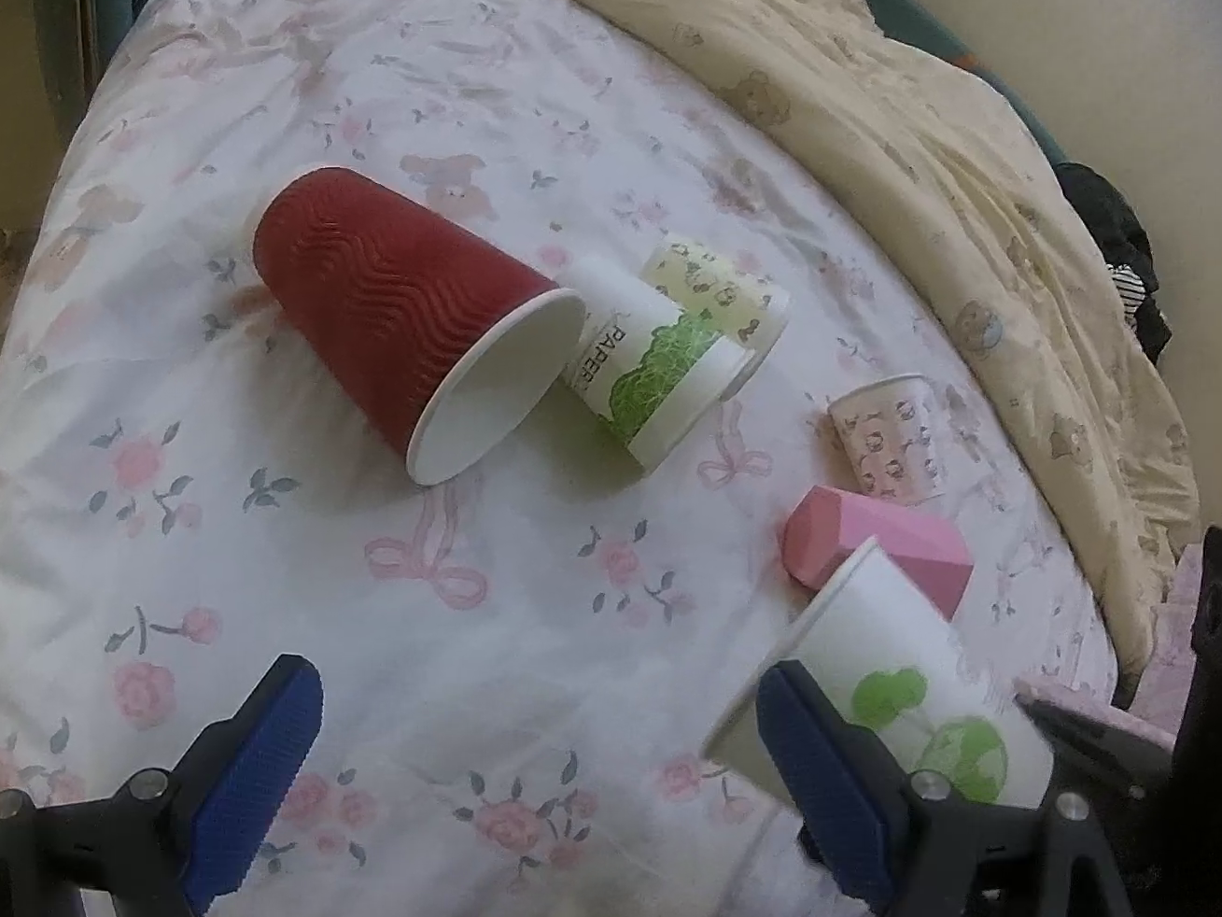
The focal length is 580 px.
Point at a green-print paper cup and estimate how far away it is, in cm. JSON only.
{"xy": [651, 364], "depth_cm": 21.3}
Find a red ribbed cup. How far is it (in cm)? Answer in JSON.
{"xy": [391, 293], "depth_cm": 16.8}
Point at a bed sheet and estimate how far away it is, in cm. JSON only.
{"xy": [505, 870], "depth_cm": 17.5}
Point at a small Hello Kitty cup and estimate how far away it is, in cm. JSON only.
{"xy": [889, 419], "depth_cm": 27.9}
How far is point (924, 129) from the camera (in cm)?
50.9
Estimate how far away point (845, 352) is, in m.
0.36
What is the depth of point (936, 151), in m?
0.49
